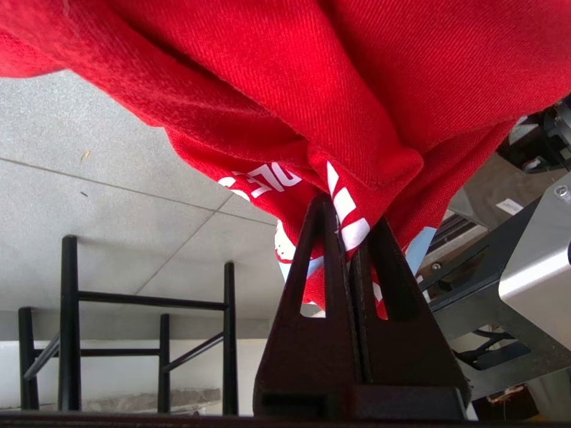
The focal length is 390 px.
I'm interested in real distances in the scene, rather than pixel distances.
Query: What's the distance between the spot at [250, 312] and the spot at [33, 381]? A rough figure will do.
Result: 0.67 m
Query: What's the distance between the spot at [118, 126] and the spot at [21, 285]? A rough figure will do.
Result: 0.55 m
Query: What's the distance between the spot at [232, 254] and the spot at [11, 161]? A rough figure will do.
Result: 0.53 m
Query: what depth is the spot at [232, 254] at
A rough figure will do.
Result: 1.04 m
Query: Estimate the camera's range to the spot at [21, 285]. A rough figure will do.
Result: 0.93 m
Query: I'm trying to figure out if the spot at [11, 161] or the spot at [250, 312] is closer to the camera. Which?
Result: the spot at [11, 161]
